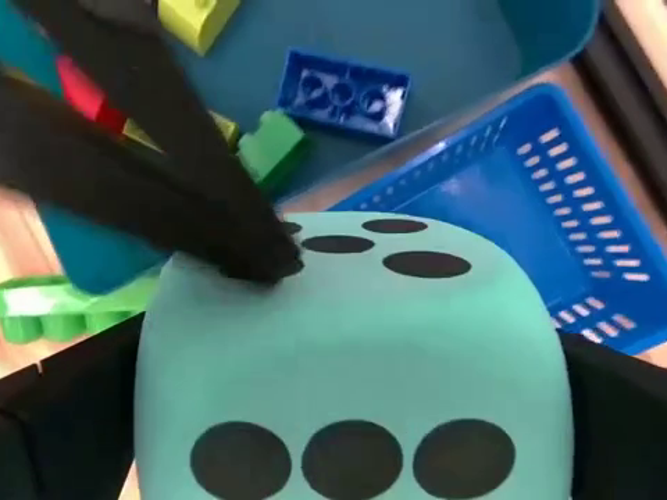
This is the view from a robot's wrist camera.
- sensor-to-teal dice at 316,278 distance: 79 mm
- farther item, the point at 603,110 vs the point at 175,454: the point at 603,110
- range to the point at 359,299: 74 mm
